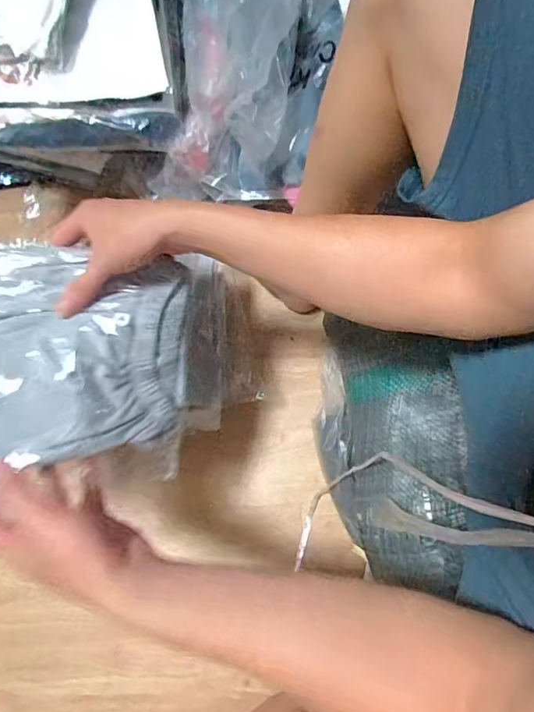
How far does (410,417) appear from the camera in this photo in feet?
1.710

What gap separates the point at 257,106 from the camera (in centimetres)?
55.7

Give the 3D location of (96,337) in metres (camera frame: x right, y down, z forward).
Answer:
(-0.143, -0.017, 0.428)

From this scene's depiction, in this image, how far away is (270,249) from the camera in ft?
1.234

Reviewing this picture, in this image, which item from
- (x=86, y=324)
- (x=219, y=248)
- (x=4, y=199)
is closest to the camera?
(x=219, y=248)

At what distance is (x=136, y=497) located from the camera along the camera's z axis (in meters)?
0.638

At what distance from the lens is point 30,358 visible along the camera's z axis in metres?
0.418

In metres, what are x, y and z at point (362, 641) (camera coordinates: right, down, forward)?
(0.063, 0.180, 0.301)

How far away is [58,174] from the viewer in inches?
30.10

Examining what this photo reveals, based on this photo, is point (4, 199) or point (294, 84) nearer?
point (294, 84)

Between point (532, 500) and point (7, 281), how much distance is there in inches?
17.48

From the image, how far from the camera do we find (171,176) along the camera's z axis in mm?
684

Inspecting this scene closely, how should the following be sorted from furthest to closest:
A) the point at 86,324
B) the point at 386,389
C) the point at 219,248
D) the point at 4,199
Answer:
the point at 4,199, the point at 386,389, the point at 86,324, the point at 219,248

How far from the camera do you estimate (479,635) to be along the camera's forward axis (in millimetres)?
291

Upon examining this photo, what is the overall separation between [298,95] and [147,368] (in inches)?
16.18

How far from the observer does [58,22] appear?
55.4cm

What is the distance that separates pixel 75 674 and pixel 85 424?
1.267 ft

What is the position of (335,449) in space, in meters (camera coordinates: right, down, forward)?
(0.094, 0.122, 0.619)

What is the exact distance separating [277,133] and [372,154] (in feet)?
0.624

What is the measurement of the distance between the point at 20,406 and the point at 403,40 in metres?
0.395

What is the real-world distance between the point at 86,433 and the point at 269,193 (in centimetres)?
39.2

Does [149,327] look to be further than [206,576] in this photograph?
Yes

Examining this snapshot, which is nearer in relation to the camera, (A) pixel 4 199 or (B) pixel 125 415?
(B) pixel 125 415
